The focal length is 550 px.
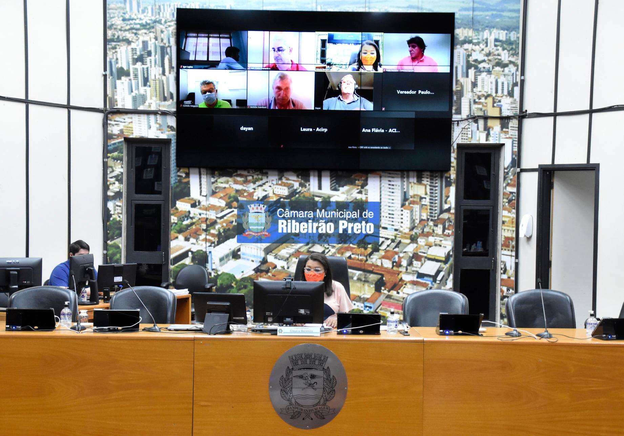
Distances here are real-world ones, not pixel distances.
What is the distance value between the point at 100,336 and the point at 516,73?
589cm

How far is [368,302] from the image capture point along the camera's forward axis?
6.98 m

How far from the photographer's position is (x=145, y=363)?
312 centimetres

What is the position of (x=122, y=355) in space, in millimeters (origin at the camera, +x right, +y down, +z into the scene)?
(-1077, 783, 3127)

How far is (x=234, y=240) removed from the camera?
696cm

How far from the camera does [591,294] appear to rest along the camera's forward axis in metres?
6.87

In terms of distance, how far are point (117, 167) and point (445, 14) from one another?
14.8ft

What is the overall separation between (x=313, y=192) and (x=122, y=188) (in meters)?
2.44

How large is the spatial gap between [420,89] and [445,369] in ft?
14.6

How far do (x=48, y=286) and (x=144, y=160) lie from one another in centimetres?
306

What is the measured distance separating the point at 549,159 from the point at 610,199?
0.94 metres

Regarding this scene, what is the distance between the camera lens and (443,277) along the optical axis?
276 inches

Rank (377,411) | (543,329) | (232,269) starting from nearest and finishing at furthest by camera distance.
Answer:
(377,411) → (543,329) → (232,269)

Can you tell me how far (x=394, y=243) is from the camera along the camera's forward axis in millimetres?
6969

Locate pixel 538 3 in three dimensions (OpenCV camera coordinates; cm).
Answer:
(277, -261, 672)

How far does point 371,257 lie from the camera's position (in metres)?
6.97

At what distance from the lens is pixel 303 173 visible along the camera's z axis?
6980 millimetres

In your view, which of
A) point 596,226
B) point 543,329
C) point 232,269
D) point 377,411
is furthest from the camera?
point 232,269

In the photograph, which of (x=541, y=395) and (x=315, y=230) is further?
(x=315, y=230)

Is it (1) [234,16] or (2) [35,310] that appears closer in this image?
(2) [35,310]

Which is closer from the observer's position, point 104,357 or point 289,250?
point 104,357

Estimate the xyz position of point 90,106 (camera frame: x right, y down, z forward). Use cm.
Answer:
(-273, -137, 678)

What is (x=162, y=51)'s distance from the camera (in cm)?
691
